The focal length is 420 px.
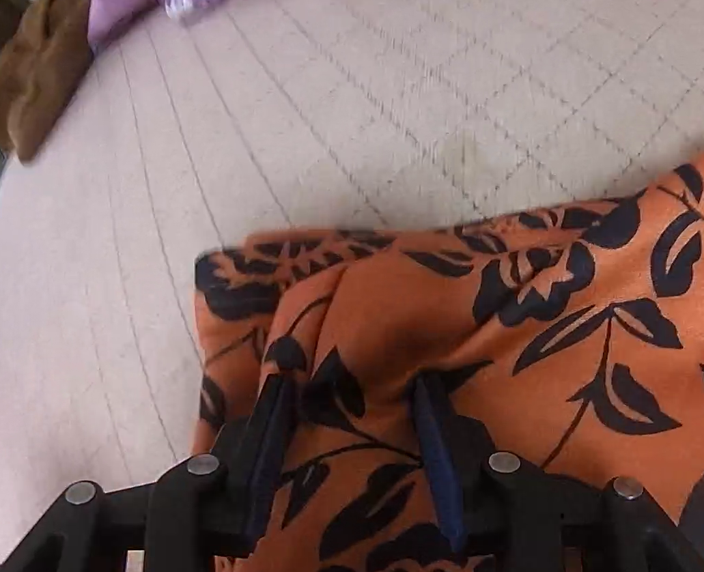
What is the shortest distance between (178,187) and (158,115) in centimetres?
8.4

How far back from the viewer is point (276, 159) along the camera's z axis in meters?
0.20

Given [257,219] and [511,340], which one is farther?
[257,219]

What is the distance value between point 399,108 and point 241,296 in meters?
0.12

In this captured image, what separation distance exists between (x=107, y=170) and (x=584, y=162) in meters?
0.30

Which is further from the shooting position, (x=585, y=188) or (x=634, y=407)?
(x=585, y=188)

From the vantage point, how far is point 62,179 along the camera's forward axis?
293 millimetres

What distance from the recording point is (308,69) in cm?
21.7

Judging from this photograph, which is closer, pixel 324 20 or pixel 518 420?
pixel 518 420

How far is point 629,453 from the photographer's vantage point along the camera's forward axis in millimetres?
93

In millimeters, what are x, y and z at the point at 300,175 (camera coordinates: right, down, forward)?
(-24, -52, 192)

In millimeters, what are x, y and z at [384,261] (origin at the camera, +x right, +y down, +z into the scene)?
(9, -7, 117)

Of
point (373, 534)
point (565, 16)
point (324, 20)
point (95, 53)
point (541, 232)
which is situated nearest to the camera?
point (373, 534)

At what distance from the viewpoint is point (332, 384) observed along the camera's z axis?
0.11 meters

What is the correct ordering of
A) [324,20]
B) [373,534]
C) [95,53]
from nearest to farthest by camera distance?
[373,534]
[324,20]
[95,53]

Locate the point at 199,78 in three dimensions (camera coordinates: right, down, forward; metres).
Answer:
(-0.107, -0.144, 0.253)

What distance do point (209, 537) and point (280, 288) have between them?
82mm

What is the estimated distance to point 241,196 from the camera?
0.20 metres

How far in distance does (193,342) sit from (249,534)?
131 mm

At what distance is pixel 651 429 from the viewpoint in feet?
0.31

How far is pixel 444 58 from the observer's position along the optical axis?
18.9cm

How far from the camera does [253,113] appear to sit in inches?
8.67

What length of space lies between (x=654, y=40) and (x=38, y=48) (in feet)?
1.71
